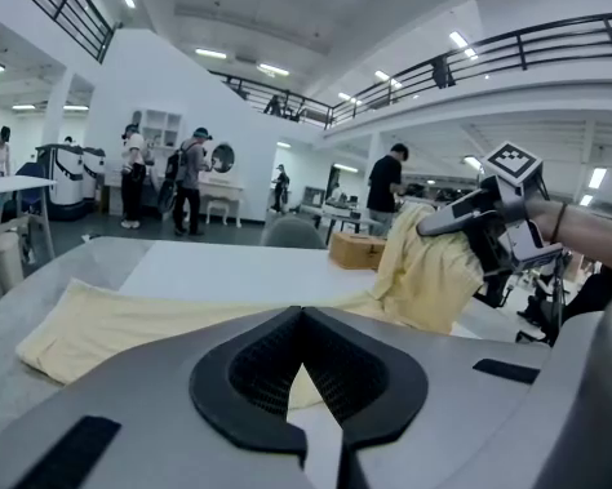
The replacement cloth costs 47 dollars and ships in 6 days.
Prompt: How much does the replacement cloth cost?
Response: 47 dollars

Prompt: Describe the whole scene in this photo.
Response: A gripper with black jaws is in the foreground, facing a table with a pale yellow cloth spread across it. On the right, a hand-held gripper with a black-and-white square marker lifts part of the cloth, and a brown box sits on the table nearby. Behind them is a large white room with several people standing around, bright ceiling lights and an upper level with dark railings.

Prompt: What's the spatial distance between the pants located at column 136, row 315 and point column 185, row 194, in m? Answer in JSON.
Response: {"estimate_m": 2.8}

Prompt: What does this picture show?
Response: Two grippers are at a table with a yellow cloth, one of them holding up part of it, in a large white room with people in the background.

